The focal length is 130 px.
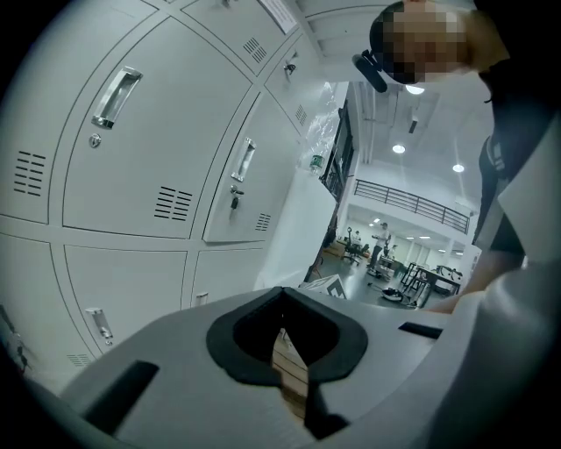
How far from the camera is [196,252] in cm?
29.3

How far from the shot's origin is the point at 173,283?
254 mm

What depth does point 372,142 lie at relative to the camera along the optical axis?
3974 millimetres

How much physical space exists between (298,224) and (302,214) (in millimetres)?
48

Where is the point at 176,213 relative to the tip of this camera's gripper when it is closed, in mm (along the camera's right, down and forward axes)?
(-223, -74, 121)

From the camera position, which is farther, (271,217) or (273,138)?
(271,217)

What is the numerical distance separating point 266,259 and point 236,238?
22.7 centimetres

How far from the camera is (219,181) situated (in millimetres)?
289

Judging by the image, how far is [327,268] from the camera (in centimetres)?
270.6

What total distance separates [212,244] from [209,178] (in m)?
0.17

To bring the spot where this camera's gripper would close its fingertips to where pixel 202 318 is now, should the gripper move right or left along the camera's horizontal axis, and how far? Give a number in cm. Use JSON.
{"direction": "left", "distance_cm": 5.0}

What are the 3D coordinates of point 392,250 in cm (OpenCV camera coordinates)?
(422.2, 102.2, 410.4)

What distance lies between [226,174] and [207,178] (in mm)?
45

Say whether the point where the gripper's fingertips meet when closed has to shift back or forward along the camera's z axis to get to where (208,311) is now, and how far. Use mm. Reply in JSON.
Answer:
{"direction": "back", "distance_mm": 46}

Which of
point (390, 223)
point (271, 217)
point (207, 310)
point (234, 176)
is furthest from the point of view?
point (390, 223)

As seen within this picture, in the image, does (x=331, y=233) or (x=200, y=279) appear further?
(x=331, y=233)

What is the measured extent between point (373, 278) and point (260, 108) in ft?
12.85

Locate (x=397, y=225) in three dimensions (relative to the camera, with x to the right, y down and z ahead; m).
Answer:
(4.450, 0.088, 4.094)

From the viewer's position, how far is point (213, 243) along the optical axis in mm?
327

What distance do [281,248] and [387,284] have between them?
11.829 ft

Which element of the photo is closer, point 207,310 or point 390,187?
point 207,310

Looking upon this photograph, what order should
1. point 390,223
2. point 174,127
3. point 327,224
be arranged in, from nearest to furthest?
1. point 174,127
2. point 327,224
3. point 390,223

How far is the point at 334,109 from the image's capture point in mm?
730

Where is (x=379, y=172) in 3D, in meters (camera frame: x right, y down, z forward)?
(4.131, -2.163, 4.622)

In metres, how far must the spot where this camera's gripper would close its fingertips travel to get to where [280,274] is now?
0.53

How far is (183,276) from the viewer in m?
0.28

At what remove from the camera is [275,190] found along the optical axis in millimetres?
466
